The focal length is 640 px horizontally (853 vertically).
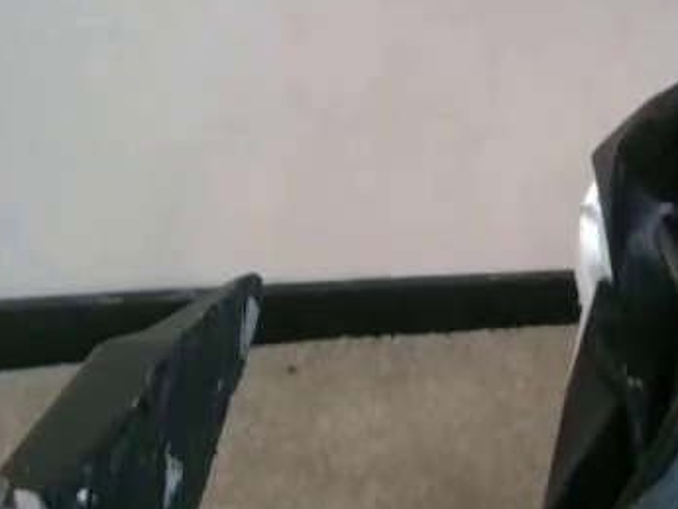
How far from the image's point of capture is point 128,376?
9.7cm

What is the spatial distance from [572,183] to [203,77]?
35.0 centimetres

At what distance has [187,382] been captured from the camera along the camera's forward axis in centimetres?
10.5

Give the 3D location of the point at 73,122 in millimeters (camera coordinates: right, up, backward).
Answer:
(-196, 74, -529)

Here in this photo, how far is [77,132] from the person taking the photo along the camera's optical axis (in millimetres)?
533

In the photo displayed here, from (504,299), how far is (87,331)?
39.3cm

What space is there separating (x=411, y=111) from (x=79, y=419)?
0.49 metres

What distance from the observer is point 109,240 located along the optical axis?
57.4 centimetres

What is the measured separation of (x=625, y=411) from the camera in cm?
13.1

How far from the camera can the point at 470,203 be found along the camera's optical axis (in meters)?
0.61

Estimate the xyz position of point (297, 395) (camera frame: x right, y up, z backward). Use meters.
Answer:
(-0.035, -0.097, -0.592)

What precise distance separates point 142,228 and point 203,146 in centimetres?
7.7

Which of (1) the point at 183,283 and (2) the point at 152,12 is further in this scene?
(1) the point at 183,283

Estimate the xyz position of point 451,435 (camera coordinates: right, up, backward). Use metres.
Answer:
(0.103, -0.124, -0.569)

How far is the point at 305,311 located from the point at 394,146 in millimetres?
148

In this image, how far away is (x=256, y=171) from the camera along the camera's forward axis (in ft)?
1.86

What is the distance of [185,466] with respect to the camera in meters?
0.10

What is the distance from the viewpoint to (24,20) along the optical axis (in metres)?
0.49

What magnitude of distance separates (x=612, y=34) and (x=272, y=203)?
12.83 inches
